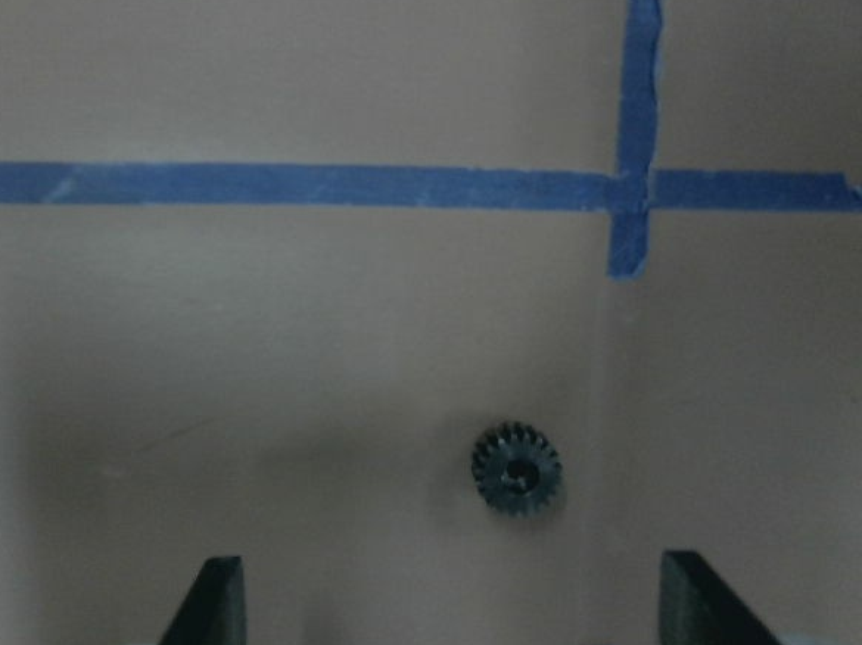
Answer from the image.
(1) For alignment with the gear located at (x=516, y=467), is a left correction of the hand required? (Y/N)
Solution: N
